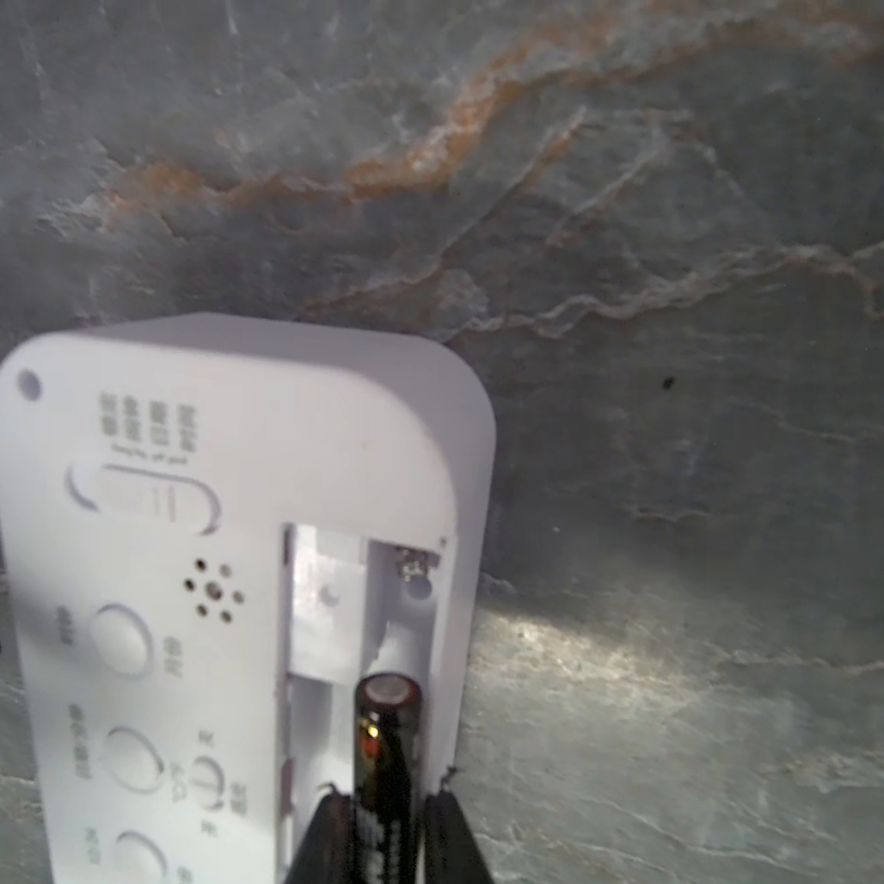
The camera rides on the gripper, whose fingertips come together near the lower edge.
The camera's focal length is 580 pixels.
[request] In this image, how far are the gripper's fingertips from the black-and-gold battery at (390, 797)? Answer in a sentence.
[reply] Measured at the fingertips, my distance to the black-and-gold battery at (390, 797) is 0.7 in.
